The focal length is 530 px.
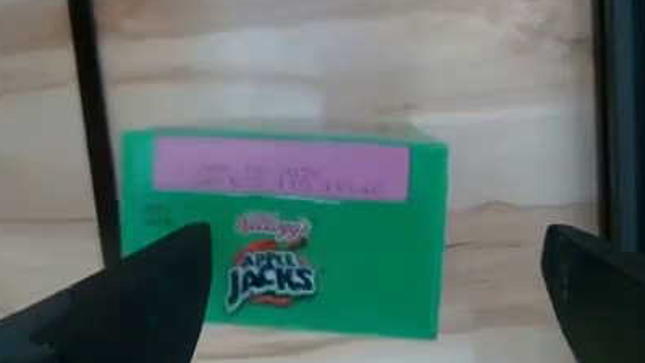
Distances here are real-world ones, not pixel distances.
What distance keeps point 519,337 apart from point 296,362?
0.105 meters

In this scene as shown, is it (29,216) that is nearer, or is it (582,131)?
(582,131)

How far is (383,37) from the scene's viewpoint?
22.4 cm

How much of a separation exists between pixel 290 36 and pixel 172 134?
12.5cm

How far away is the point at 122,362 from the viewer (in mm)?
71

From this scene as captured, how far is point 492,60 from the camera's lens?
0.723 ft

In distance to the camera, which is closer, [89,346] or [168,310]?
[89,346]

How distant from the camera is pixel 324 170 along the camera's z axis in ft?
0.371

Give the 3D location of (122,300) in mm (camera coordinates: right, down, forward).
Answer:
(-27, 16, 71)

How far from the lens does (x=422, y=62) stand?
224 mm

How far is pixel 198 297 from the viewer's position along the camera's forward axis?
97 millimetres

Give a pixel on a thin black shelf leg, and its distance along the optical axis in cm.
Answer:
(76, 26), 23.7 cm

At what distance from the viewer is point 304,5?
8.86 inches

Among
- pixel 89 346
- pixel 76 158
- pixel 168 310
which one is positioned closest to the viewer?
pixel 89 346

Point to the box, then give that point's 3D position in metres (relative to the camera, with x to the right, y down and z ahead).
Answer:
(296, 236), at (-0.006, 0.012, 0.115)

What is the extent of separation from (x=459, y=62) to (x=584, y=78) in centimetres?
5.3

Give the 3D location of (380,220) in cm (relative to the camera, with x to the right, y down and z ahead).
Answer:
(1.3, 0.8, 11.3)

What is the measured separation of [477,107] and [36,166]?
0.685ft

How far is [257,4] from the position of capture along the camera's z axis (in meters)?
0.227
